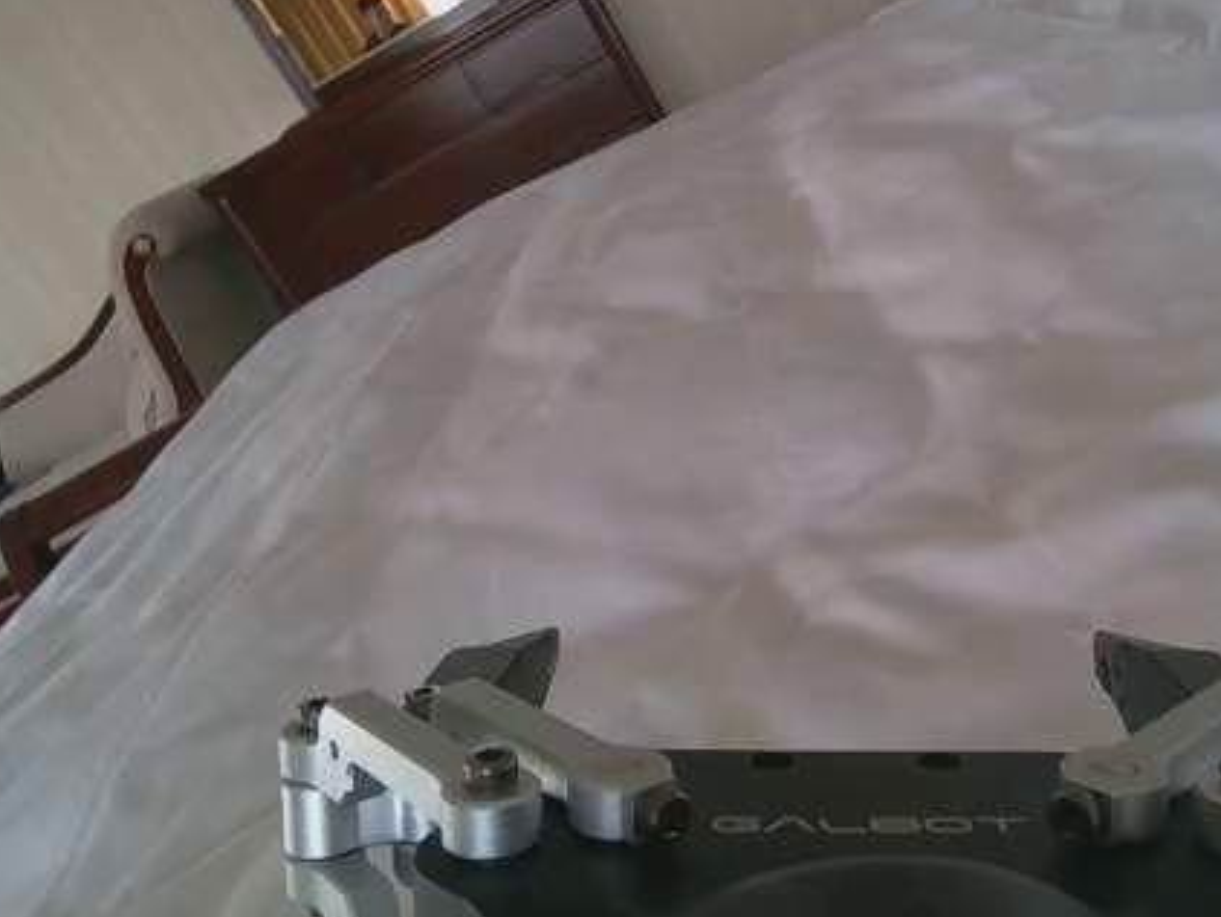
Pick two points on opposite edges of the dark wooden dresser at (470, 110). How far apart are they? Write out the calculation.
Actual size ~ 112.7 cm
Edges: (239, 229), (617, 35)
Size in the image = sqrt((617 - 239)**2 + (229 - 35)**2) = 425 px
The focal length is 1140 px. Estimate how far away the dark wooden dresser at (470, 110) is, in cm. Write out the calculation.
Depth = focal length * actual size / size in the image = 1140 * 112.7 / 425 = 302.3 cm
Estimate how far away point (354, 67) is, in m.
3.28
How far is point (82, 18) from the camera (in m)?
3.18
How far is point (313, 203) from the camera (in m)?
2.99
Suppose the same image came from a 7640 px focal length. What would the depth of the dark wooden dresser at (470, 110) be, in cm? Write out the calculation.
Depth = focal length * actual size / size in the image = 7640 * 112.7 / 425 = 2025.9 cm
